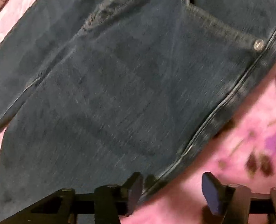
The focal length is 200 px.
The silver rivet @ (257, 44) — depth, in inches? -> Around 6in
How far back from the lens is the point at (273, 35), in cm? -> Around 15cm
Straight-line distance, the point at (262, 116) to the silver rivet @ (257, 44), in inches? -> Around 3in
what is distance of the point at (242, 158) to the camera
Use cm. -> Around 17cm
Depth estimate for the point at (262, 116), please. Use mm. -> Around 166mm
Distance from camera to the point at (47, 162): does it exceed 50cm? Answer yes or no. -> No
